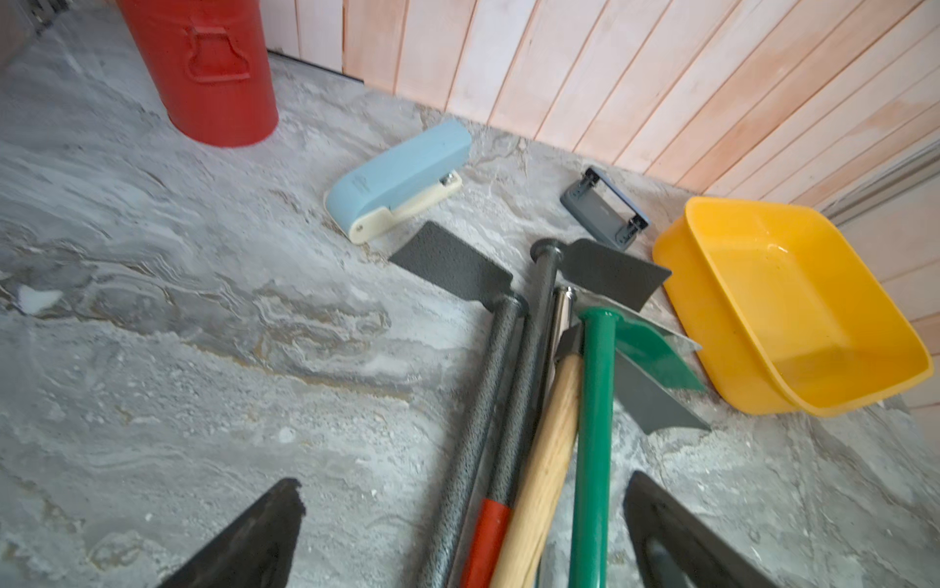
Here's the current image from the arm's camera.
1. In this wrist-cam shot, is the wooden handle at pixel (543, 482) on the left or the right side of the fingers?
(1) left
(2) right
2
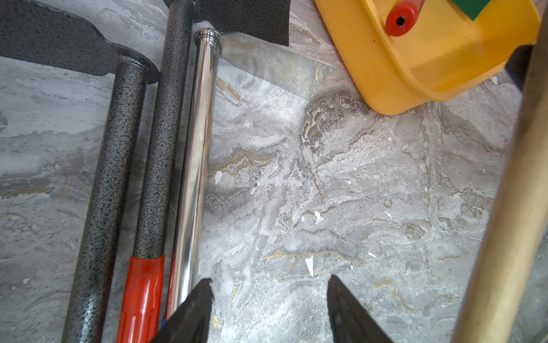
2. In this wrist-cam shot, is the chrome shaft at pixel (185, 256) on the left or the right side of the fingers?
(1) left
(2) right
1
